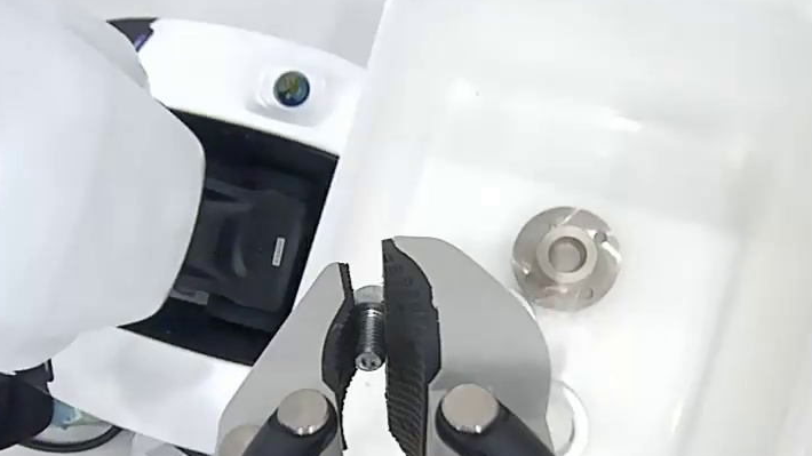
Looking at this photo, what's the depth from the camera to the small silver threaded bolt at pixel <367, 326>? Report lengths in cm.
about 12.4 centimeters
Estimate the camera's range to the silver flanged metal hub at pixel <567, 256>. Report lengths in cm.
about 28.1 centimeters
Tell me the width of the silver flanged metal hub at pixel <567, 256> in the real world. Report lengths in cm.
about 5.6 centimeters
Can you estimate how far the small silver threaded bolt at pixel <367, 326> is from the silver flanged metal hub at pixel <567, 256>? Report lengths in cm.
about 18.1 centimeters
